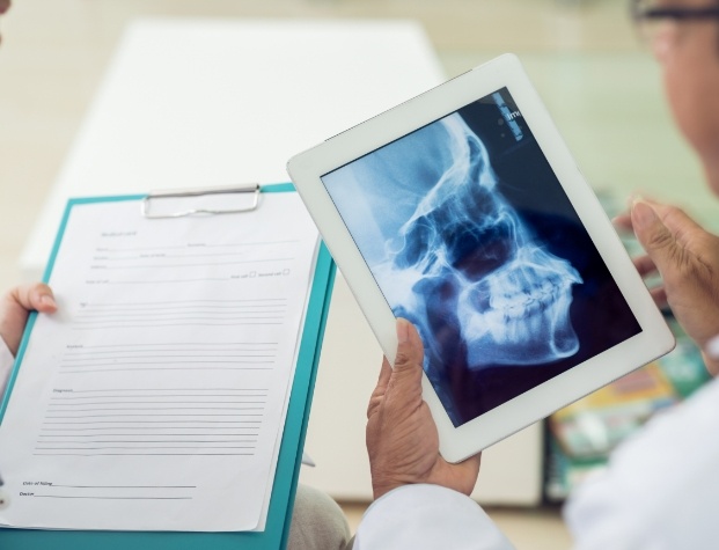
In camera coordinates, the metal clipboard clip near column 204, row 207 has a depth of 1070 mm.
The tablet near column 483, row 253 has a depth from the camera of 993 mm.
The straight-line distance between the spot at column 677, row 281 and the tablet near column 483, row 253 is 161 mm.
The depth of the spot at column 408, row 308 is 978 mm.
Relative to the camera, the spot at column 125, row 461 sits at a depth of 979 mm.
The estimated depth of the spot at column 54, row 349 from the camera is 1033 mm.
Measured in 3D, the distance from the spot at column 408, row 308 to the metal clipboard clip near column 204, row 207 is 198 mm.
The spot at column 54, row 349 and the spot at column 125, row 461 sit about 114 mm from each other.
